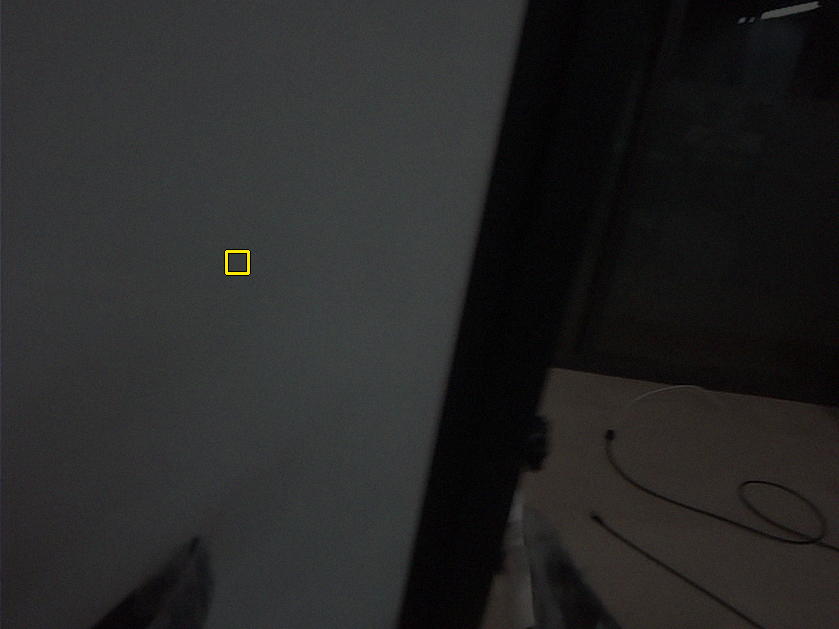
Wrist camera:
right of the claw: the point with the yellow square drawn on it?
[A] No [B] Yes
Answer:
[A] No
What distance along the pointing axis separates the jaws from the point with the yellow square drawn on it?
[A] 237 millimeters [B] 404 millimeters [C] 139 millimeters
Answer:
[C] 139 millimeters
